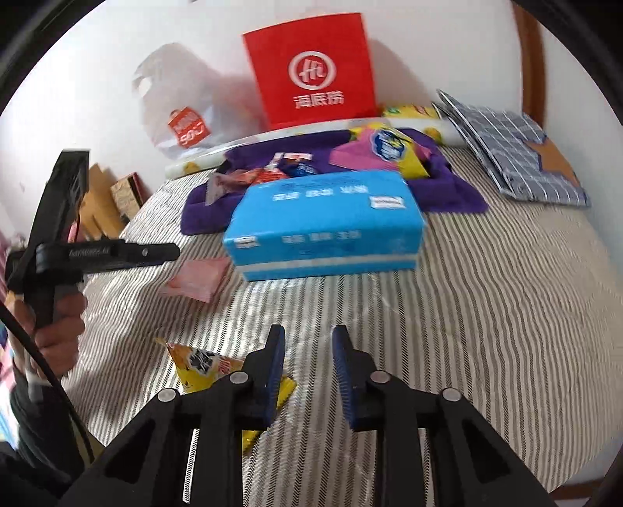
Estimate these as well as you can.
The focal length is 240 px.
Report the depth value at pixel <489, 302>.
(A) 26.2 centimeters
(B) 15.7 centimeters
B
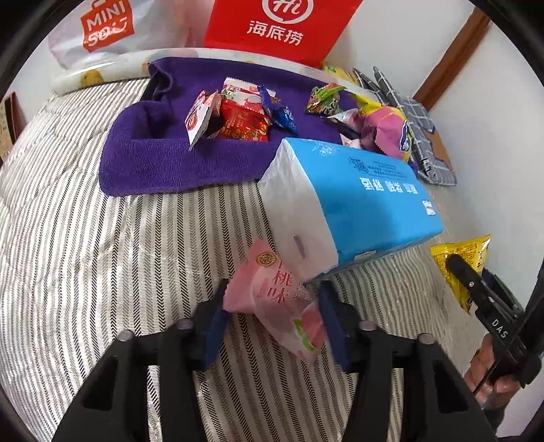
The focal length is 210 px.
Report the depth value at pixel <275, 302>.
(A) 15.7 centimeters
(B) 7.1 centimeters
(C) 10.6 centimeters
(D) 4.8 centimeters
C
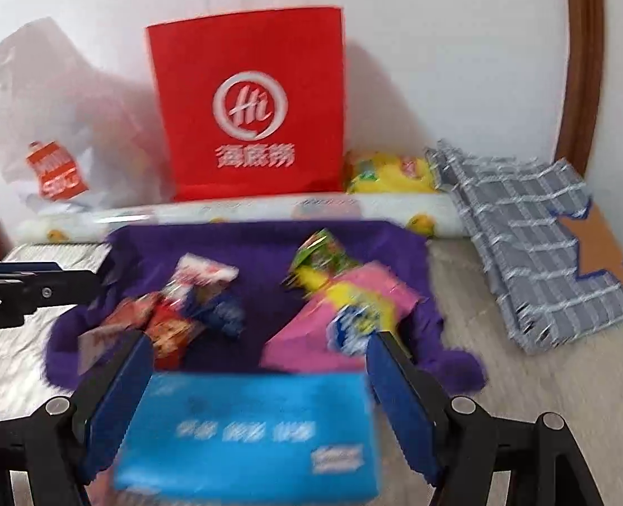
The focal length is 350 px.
Report the depth value at pixel <64, 332>.
(A) 119.4 centimeters
(B) 54.7 centimeters
(C) 25.0 centimeters
C
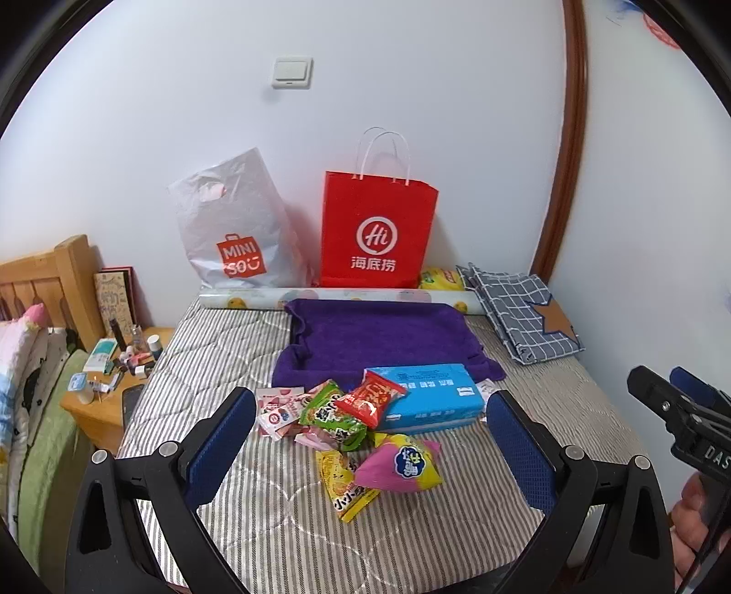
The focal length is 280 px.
Report the depth value at pixel <312, 318>.
(A) 28.8 centimeters
(B) 104.7 centimeters
(C) 15.1 centimeters
(D) 54.9 centimeters
D
